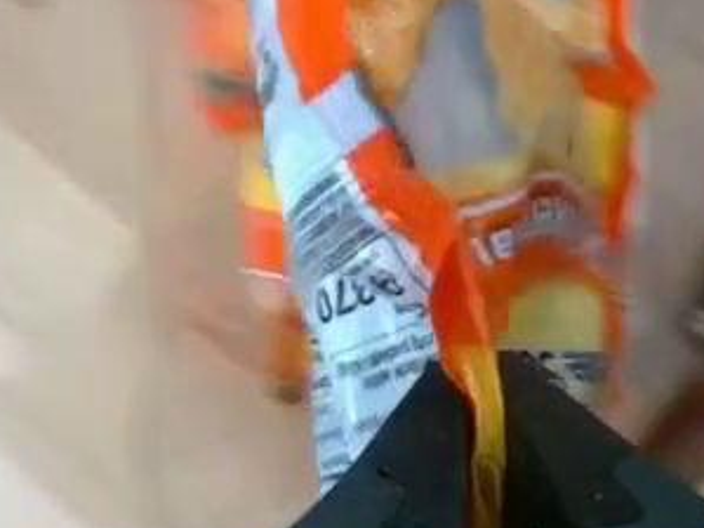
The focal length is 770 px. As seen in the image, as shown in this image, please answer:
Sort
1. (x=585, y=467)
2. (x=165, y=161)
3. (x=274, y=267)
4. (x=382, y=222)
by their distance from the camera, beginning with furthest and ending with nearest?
1. (x=165, y=161)
2. (x=274, y=267)
3. (x=382, y=222)
4. (x=585, y=467)

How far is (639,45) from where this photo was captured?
274 mm

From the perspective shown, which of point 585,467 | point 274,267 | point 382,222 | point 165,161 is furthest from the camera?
point 165,161

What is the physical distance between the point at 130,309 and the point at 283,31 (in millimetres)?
226

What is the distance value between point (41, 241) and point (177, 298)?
65mm

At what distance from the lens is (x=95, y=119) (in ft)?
1.048

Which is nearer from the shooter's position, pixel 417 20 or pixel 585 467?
pixel 585 467

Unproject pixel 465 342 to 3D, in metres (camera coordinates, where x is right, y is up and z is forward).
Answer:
(0.014, -0.010, 0.092)

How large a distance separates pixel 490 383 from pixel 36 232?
0.282m

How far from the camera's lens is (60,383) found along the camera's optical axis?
33.3 cm

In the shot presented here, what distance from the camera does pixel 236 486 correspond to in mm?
318

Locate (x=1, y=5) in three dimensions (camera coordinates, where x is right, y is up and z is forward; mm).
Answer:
(-145, 107, 325)

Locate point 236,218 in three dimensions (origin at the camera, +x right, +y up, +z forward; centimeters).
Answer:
(-4.6, 1.8, 30.9)

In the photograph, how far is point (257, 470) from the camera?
316 millimetres

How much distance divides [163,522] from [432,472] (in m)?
0.286

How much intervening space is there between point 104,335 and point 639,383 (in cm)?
21.7

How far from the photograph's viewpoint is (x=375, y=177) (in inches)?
4.23

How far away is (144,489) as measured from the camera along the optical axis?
1.076 ft

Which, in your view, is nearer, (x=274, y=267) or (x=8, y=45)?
(x=274, y=267)

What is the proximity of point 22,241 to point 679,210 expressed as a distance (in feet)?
0.874

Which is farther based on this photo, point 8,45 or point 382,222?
point 8,45

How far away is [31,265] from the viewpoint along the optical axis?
1.087 ft

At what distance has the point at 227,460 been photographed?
0.318 m
